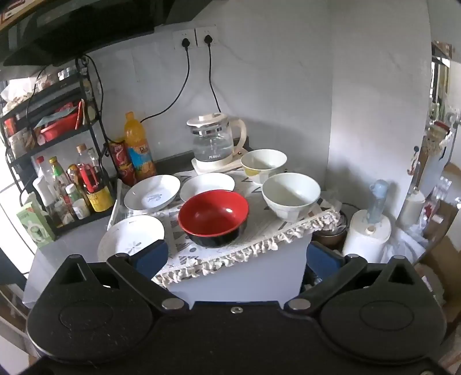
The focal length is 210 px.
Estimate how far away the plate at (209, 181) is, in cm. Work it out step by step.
Real size: about 17.3 cm
Edges: (180, 191), (233, 178)
Size in pixels = sqrt((233 - 180)^2 + (191 - 178)^2) = 55 px
Distance = focal length * real size / size in pixels = 210 * 17.3 / 55 = 66.1 cm
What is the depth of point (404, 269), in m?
0.064
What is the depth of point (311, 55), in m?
0.865
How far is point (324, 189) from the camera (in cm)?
137.0
